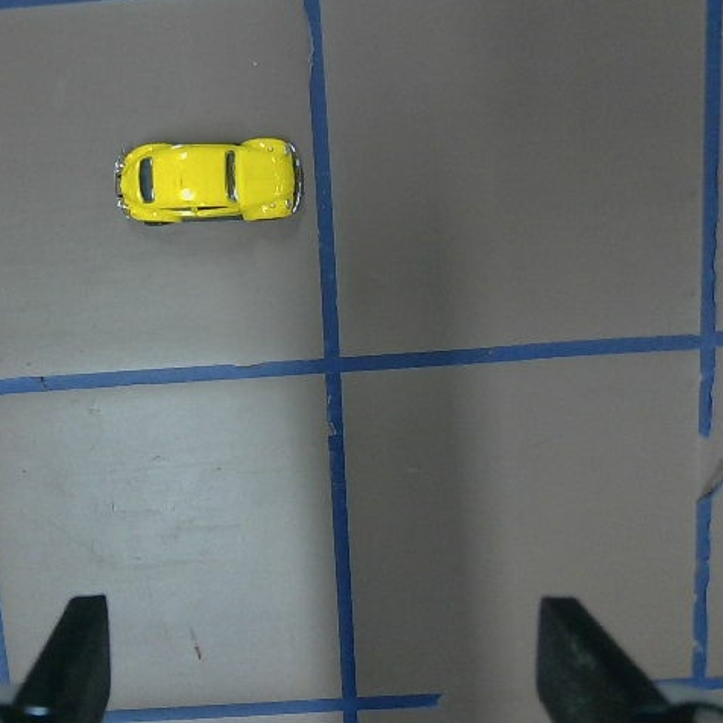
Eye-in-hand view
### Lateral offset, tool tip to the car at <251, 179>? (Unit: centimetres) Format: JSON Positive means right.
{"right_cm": -2.2}

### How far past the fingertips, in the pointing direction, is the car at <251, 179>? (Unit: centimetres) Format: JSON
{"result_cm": 27.0}

